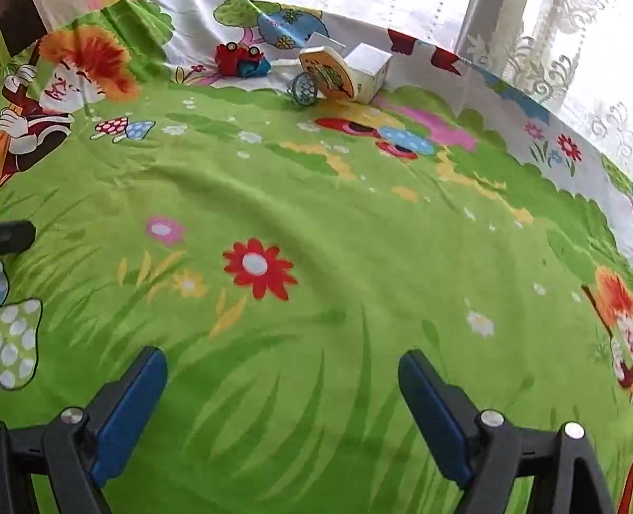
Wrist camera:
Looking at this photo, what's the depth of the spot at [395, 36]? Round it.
34 centimeters.
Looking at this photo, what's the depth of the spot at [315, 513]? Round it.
9 centimeters.
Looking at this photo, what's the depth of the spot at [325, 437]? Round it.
11 centimeters.
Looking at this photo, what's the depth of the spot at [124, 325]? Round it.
13 centimeters.
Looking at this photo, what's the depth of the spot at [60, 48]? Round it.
19 centimeters.
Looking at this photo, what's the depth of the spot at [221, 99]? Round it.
28 centimeters.
